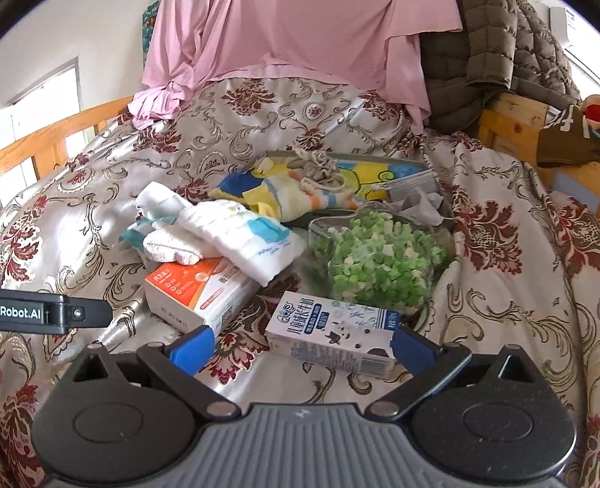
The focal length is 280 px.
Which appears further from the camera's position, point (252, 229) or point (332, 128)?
point (332, 128)

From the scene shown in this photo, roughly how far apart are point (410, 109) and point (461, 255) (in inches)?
23.32

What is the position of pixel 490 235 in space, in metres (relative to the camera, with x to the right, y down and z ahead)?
(0.280, -0.038, 0.347)

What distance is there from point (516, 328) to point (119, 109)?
1089mm

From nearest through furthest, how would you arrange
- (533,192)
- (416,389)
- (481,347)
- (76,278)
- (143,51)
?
(416,389)
(481,347)
(76,278)
(533,192)
(143,51)

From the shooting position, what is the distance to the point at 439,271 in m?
0.29

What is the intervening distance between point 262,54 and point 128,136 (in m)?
0.62

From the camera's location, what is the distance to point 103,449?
0.03m

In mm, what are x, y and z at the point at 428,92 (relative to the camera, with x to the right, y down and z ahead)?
(368, -497, 654)

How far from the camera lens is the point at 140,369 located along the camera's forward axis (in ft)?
0.23

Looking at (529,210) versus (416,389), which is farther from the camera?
(529,210)

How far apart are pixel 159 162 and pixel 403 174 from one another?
520 millimetres

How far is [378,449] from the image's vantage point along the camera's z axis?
0.04 metres

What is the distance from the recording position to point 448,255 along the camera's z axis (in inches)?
11.42

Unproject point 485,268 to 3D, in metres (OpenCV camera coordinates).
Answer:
(0.237, 0.010, 0.307)

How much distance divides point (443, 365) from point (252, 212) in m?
0.27

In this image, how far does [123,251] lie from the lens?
0.32 metres

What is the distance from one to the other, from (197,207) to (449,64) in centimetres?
82.0

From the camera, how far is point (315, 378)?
22.4cm

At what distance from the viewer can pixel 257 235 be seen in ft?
0.92

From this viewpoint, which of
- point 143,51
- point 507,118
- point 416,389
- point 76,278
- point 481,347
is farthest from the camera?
point 143,51

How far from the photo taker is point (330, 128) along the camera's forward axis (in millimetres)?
609

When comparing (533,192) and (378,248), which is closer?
(378,248)
